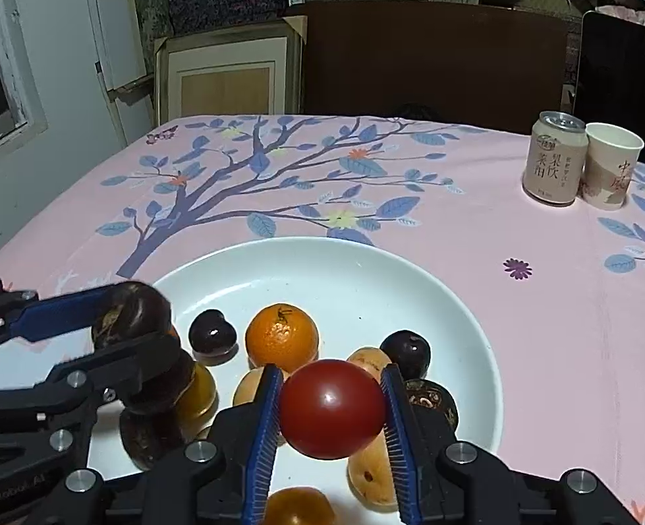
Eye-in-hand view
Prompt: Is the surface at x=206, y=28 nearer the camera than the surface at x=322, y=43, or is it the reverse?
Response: The surface at x=322, y=43.

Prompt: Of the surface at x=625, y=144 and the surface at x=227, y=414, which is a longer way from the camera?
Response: The surface at x=625, y=144.

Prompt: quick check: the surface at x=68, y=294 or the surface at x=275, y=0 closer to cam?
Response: The surface at x=68, y=294.

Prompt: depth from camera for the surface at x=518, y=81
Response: ~103.1 centimetres.

